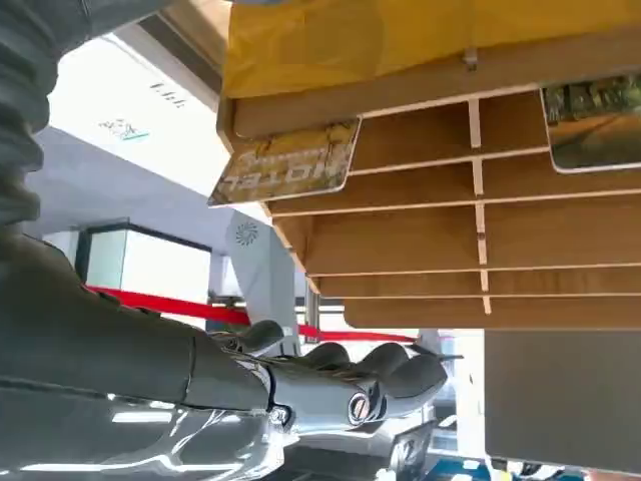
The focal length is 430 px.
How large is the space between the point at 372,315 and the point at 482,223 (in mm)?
115

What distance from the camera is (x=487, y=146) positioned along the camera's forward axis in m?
0.171

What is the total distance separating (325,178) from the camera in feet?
0.499

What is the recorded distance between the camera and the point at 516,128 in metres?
0.170

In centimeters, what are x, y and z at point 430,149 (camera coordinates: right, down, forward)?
(4.6, -3.8, 18.2)

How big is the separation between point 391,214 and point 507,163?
78 millimetres

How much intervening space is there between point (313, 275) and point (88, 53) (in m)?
0.156

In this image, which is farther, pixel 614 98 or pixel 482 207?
pixel 482 207

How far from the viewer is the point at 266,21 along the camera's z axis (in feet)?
0.623

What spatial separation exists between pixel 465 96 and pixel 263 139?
0.270 ft

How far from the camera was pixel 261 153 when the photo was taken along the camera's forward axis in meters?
0.178

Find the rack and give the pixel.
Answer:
(509, 242)

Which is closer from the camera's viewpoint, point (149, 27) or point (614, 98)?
point (614, 98)

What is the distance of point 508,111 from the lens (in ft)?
0.572

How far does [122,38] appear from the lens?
187mm

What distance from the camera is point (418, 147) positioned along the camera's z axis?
0.185 meters

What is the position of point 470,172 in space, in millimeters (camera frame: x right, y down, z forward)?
(69, -31, 197)
